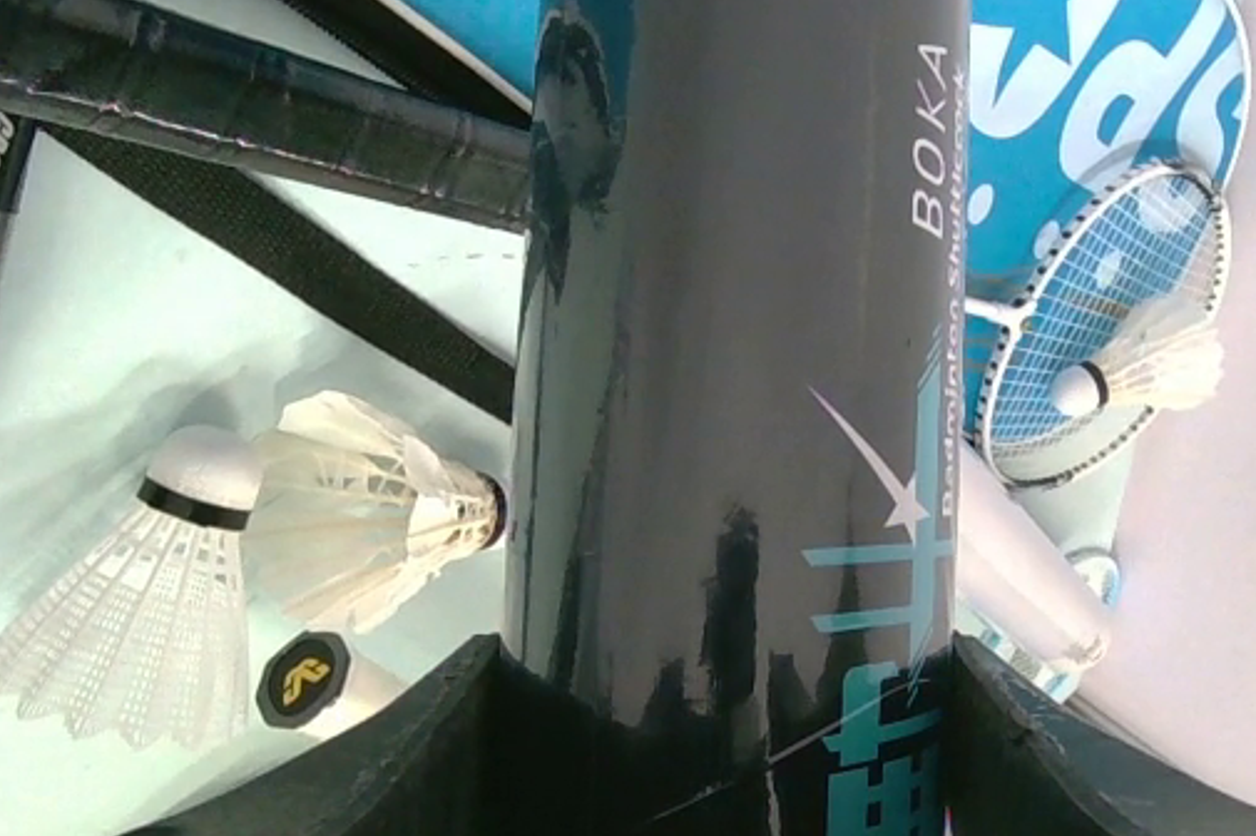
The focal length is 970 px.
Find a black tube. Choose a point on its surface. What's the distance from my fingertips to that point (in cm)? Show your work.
Where the fingertips would meet: at (730, 660), depth ≈ 14.9 cm
Black tube: at (729, 538), depth ≈ 11.1 cm
Ahead = object depth - fingertip depth = 11.1 - 14.9 = -3.8 cm
Right of the fingertips ≈ 0.0 cm
Down from the fingertips ≈ -1.8 cm
Straight-line distance = sqrt(ahead^2 + right^2 + down^2) = sqrt((-3.8)^2 + 0.0^2 + (-1.8)^2) = 4.2 cm
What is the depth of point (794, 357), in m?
0.11
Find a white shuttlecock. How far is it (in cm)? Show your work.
Pixel: (128, 648)
Edges: (94, 550), (248, 681)
Span in the image = sqrt((248 - 94)^2 + (681 - 550)^2) = 202 px
Physical span ≈ 5.0 cm
Depth = focal length * physical span / span in the image = 970 * 5.0 / 202 = 24.0 cm
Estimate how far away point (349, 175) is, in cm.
21.3
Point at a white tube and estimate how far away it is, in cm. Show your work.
Pixel: (1018, 580)
Edges: (968, 605), (1045, 538)
Span in the image = sqrt((1045 - 968)^2 + (605 - 538)^2) = 102 px
Physical span ≈ 5.8 cm
Depth = focal length * physical span / span in the image = 970 * 5.8 / 102 = 55.2 cm
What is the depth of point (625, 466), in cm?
11.4
